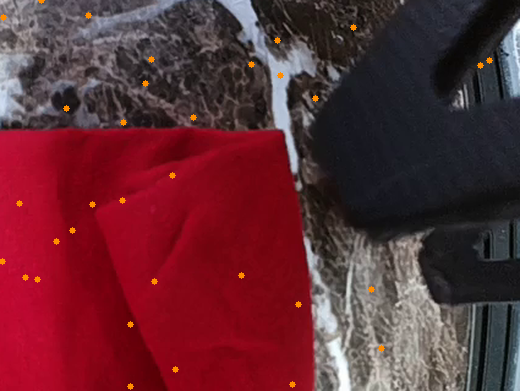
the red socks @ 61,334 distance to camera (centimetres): 6.8
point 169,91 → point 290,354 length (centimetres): 6.2
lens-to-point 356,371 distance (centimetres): 12.0
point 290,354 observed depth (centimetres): 7.3
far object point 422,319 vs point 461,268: point 422,319
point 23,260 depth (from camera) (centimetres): 6.6
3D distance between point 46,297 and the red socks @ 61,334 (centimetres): 0.8
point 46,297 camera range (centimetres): 6.7
